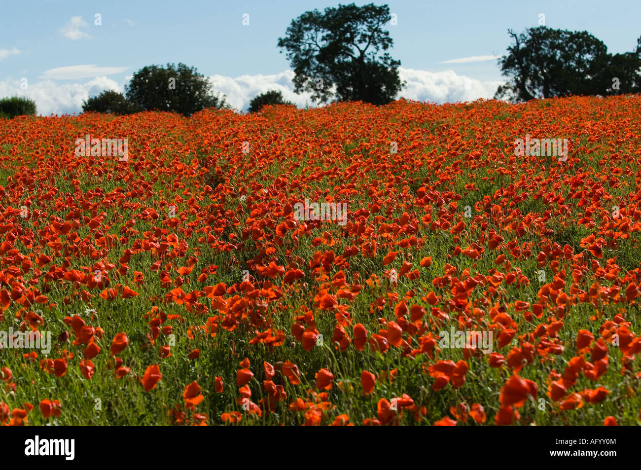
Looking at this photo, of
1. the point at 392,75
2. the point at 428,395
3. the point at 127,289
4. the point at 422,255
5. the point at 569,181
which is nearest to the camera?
the point at 428,395

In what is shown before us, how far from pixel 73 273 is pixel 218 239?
215cm

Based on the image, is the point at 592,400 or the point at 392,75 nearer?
the point at 592,400

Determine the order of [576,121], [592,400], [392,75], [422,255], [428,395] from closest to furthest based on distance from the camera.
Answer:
1. [592,400]
2. [428,395]
3. [422,255]
4. [576,121]
5. [392,75]

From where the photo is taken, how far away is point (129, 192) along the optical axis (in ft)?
25.1

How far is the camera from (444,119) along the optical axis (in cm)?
1273

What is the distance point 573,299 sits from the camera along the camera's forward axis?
11.5 ft

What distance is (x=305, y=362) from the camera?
3.74m

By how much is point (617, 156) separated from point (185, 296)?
6268mm

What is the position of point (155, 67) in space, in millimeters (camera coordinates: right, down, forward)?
(-9165, -9288, 31469)

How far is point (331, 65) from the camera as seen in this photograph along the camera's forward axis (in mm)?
35062

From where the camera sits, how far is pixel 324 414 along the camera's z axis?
281 centimetres

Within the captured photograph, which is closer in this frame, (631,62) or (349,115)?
(349,115)

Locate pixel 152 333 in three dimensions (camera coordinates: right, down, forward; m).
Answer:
(-1.05, 0.62, 3.56)

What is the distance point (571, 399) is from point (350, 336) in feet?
5.02

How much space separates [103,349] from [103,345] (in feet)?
0.09

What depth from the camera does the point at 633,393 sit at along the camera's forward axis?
99.1 inches

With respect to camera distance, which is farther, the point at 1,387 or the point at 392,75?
the point at 392,75

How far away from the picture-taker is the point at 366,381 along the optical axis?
2639 millimetres

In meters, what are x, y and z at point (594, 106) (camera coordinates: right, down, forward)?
(7.36, -3.45, 15.27)

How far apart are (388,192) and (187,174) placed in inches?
141

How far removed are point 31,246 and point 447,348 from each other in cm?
424

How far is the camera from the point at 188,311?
4.33m
